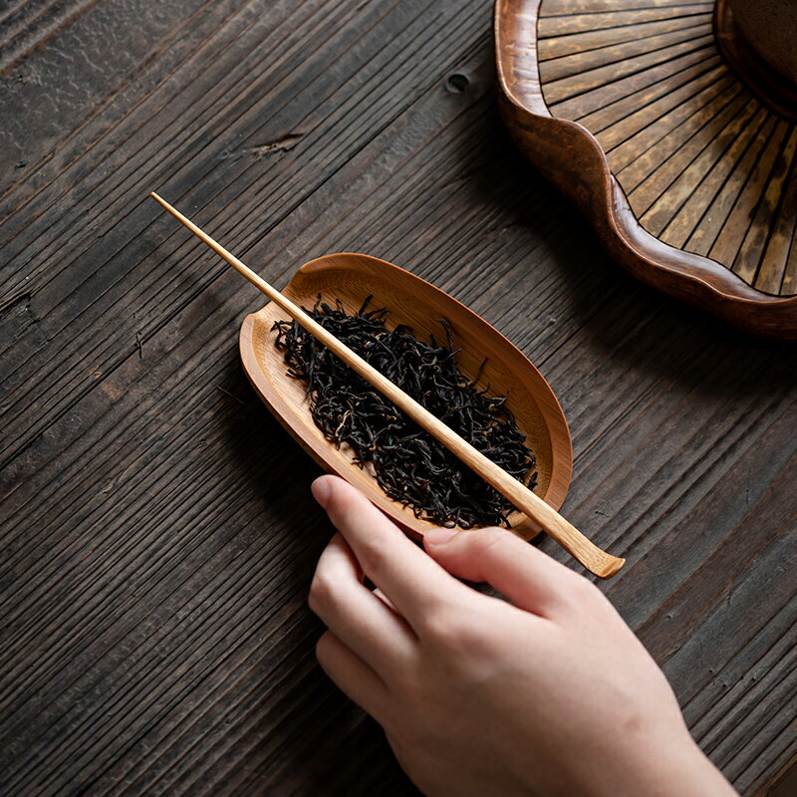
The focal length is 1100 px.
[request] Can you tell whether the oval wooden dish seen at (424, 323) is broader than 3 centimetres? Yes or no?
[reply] yes
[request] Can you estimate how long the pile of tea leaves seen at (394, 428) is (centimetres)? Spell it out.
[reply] nine centimetres
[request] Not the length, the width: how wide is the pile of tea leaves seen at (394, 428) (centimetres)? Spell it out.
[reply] five centimetres
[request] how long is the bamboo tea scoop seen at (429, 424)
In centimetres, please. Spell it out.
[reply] seventeen centimetres
